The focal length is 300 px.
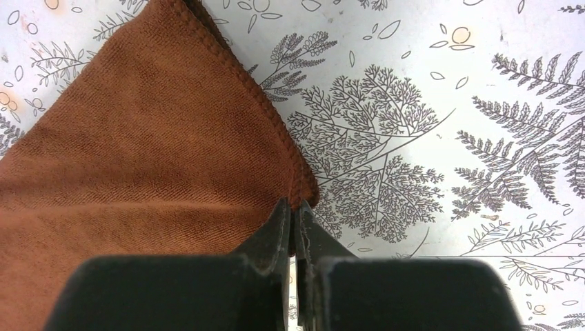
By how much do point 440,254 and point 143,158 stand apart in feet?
0.630

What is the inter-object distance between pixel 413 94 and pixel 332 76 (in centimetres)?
4.2

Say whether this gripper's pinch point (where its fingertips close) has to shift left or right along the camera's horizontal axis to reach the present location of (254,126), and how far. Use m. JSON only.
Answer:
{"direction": "left", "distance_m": 0.021}

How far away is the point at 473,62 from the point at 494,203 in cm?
7.9

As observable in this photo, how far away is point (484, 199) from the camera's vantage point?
0.543 ft

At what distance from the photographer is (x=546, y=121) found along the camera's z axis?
0.473ft

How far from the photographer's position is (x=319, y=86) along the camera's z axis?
0.155 metres

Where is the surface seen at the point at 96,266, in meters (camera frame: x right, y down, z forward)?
(-0.023, 0.011, 0.034)

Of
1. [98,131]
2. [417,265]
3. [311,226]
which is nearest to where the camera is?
[417,265]

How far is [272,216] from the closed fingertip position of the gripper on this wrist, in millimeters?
34

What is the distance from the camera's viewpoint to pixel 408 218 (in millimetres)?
178

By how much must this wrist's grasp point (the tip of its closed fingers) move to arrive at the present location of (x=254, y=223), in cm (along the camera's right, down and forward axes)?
(-2.4, 1.6, 3.4)

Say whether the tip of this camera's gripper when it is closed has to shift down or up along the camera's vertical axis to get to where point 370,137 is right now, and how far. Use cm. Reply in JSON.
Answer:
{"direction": "up", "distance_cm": 3.4}

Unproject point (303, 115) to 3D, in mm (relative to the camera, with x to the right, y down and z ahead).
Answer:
(4, -29, 163)

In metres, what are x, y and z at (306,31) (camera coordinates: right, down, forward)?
(0.006, -0.067, 0.145)

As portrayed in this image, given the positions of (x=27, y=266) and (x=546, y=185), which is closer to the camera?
(x=546, y=185)

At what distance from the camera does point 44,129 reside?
0.181m

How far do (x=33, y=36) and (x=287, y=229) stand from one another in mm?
188

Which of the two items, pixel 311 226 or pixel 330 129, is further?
pixel 330 129

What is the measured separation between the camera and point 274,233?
98 mm

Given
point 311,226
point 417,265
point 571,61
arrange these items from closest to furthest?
point 417,265 < point 311,226 < point 571,61

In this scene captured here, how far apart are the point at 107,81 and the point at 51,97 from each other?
5.1 centimetres

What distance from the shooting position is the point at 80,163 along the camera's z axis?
188 millimetres

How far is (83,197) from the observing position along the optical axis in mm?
190

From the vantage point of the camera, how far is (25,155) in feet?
0.613

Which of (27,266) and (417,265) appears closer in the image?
(417,265)

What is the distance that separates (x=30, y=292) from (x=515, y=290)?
14.87 inches
